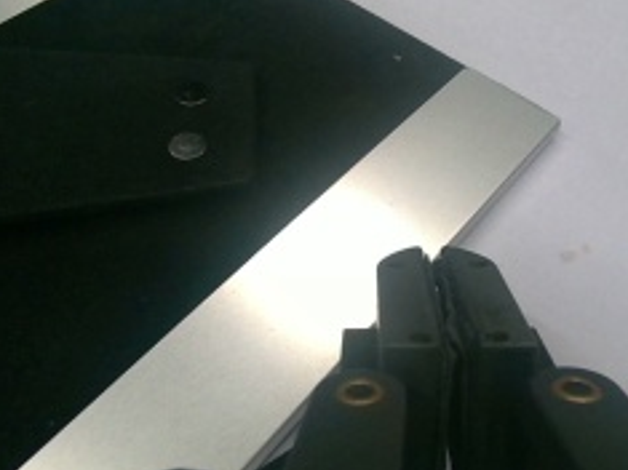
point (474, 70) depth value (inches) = 6
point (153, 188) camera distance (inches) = 5
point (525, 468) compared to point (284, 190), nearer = point (525, 468)
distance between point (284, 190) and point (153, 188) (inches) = 1
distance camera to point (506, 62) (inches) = 6
